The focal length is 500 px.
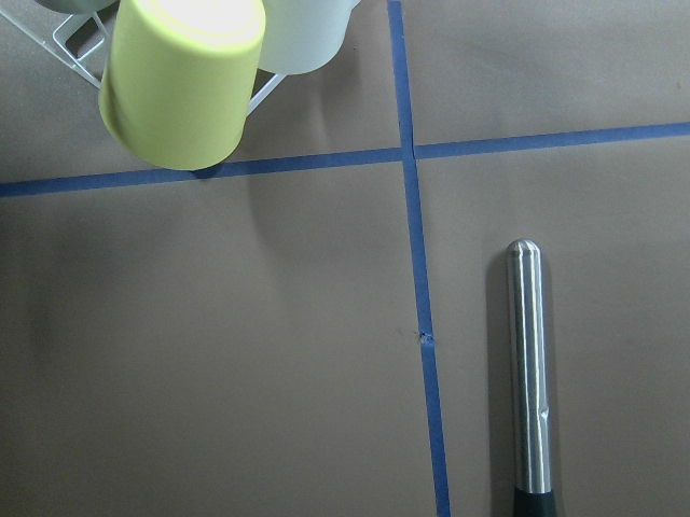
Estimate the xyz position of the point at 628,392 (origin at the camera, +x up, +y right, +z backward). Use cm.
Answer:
(-9.6, 20.6, -36.6)

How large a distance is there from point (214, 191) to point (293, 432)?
0.181m

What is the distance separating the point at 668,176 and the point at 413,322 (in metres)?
0.217

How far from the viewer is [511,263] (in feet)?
1.150

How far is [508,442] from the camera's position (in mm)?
362

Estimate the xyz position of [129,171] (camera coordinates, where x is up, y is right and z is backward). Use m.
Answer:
(0.063, -0.152, -0.353)

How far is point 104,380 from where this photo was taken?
35.3 cm

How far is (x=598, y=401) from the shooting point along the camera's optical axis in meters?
0.365

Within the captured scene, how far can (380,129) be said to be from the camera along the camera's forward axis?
360mm

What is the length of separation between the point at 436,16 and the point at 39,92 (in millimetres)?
287

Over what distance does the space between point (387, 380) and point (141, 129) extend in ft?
0.753

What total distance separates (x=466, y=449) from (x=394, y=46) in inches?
11.61

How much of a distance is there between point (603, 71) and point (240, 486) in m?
0.398

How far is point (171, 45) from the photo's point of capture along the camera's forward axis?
199mm

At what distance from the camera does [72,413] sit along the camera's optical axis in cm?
35.2

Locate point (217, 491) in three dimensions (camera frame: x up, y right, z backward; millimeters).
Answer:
(-163, -91, -355)

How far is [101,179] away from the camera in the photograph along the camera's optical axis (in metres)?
0.352

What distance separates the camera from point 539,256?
0.346m
